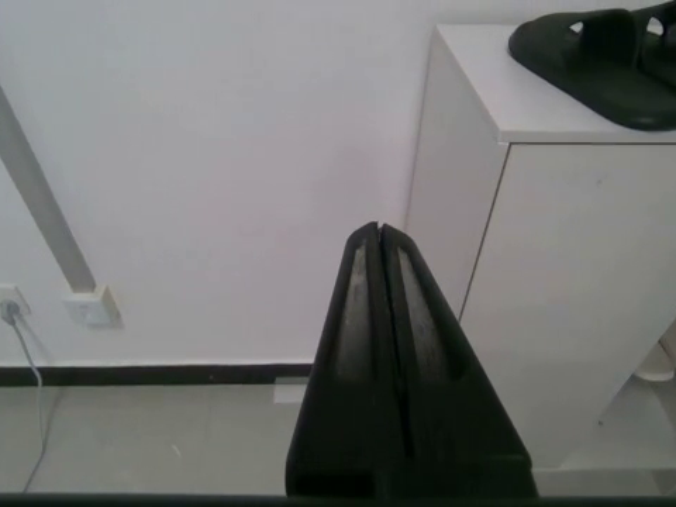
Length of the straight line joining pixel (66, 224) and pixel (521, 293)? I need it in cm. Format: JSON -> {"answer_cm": 72.5}
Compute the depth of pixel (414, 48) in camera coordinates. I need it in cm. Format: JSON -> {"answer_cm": 61.7}
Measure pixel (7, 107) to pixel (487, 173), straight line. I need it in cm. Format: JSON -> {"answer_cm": 66.0}
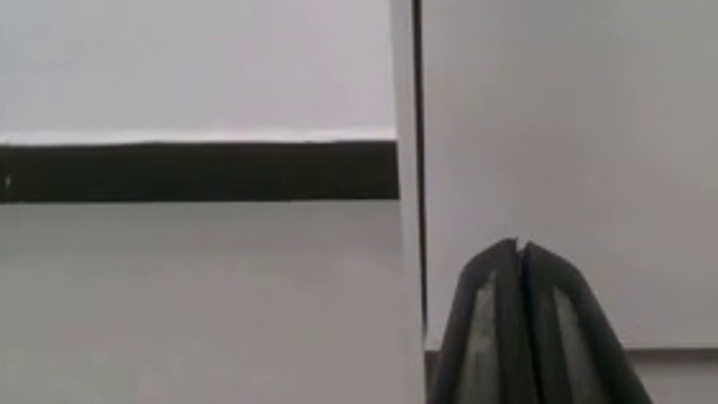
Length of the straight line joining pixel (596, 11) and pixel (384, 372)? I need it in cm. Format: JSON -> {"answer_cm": 42.8}
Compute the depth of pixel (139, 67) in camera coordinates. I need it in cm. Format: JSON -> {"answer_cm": 77.9}
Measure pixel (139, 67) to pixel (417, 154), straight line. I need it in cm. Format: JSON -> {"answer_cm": 41.0}
